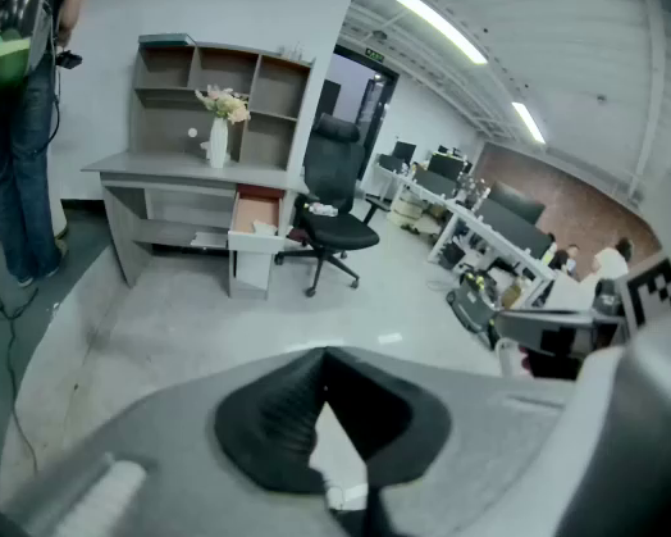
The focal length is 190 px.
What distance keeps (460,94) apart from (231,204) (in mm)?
4291

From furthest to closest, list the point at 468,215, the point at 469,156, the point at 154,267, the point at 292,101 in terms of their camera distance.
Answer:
the point at 469,156 > the point at 468,215 > the point at 154,267 > the point at 292,101

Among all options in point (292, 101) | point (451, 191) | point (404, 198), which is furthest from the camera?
point (404, 198)

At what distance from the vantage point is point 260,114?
31.26 inches

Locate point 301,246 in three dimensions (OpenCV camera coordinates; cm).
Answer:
(-30.1, -19.4, 169.5)

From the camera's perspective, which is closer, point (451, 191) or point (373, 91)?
point (451, 191)

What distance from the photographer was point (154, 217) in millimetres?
914

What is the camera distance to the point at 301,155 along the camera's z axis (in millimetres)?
1014

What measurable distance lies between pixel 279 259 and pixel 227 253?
0.406 m

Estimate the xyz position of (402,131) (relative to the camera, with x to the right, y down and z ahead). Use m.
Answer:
(1.371, -2.644, 3.193)

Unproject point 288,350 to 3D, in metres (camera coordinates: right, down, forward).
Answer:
(-0.232, 0.423, 0.940)

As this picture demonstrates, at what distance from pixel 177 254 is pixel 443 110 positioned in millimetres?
5080

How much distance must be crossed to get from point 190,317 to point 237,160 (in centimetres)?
87.8

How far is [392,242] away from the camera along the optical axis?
8.068ft

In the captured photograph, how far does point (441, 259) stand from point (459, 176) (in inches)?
41.69

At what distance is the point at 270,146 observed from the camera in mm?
923

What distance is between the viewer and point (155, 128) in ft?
2.042

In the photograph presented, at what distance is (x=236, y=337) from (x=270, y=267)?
0.408m

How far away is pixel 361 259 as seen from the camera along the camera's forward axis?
1.877 meters

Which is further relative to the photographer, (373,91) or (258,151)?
(373,91)

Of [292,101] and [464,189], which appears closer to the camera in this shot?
[292,101]

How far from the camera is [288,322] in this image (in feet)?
3.504

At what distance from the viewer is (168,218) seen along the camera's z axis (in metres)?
0.954
